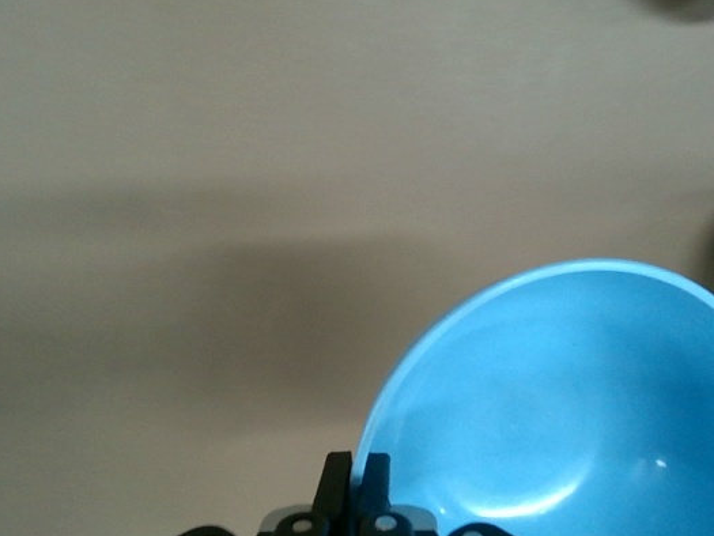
What's the depth of pixel x=51, y=392 in this frame? No need to be exact. around 38 cm
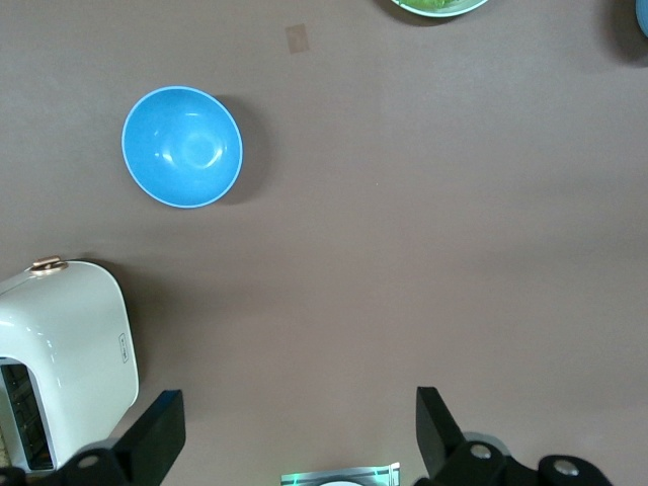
What's the depth of pixel x=532, y=349 in this frame? No need to be exact. around 60 cm
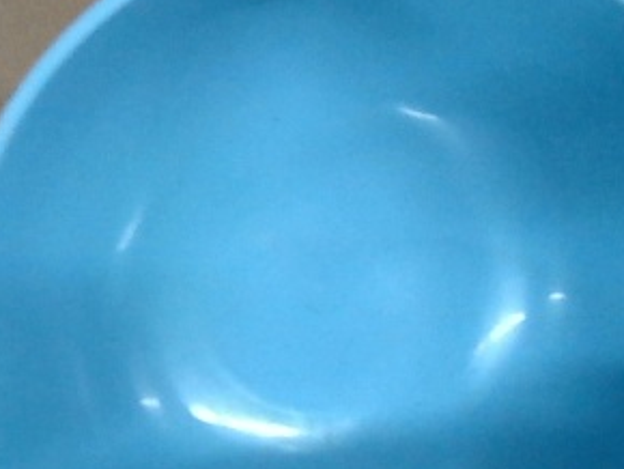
What's the depth of pixel x=373, y=353 in this frame? No need to be exact. around 18 cm
